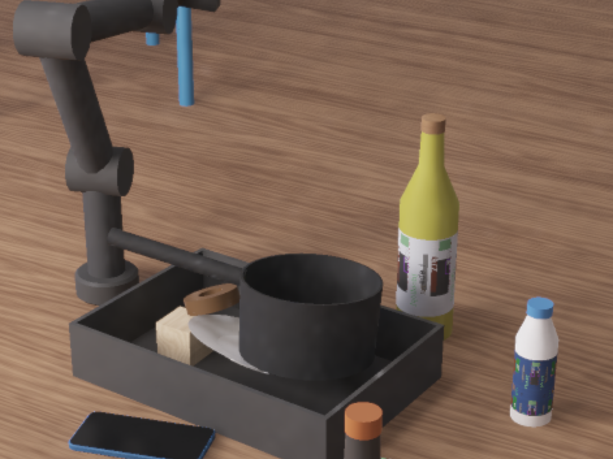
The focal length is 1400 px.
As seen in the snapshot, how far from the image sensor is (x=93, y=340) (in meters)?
1.711

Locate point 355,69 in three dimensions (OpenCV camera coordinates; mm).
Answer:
(100, -323, 2839)

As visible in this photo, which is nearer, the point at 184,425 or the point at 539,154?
the point at 184,425

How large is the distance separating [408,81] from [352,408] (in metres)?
1.709

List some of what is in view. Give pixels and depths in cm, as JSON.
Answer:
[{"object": "bottle", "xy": [535, 366], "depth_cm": 161.9}, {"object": "block", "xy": [180, 338], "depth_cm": 176.1}]

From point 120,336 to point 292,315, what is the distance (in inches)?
12.25

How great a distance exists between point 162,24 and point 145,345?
43.5 cm

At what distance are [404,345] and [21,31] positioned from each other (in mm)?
601

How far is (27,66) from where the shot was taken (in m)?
2.837

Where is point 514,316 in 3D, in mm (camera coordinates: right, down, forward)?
(283, 119, 1901)

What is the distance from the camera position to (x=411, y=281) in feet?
5.912

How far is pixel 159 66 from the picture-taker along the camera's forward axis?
2844mm

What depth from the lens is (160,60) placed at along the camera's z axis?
9.453ft

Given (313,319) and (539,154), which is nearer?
(313,319)

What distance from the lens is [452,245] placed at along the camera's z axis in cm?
178.8

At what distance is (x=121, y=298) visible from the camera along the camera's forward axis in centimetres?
179.1

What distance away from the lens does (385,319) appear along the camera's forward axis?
176.8 centimetres

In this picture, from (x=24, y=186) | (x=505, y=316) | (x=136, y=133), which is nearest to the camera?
(x=505, y=316)
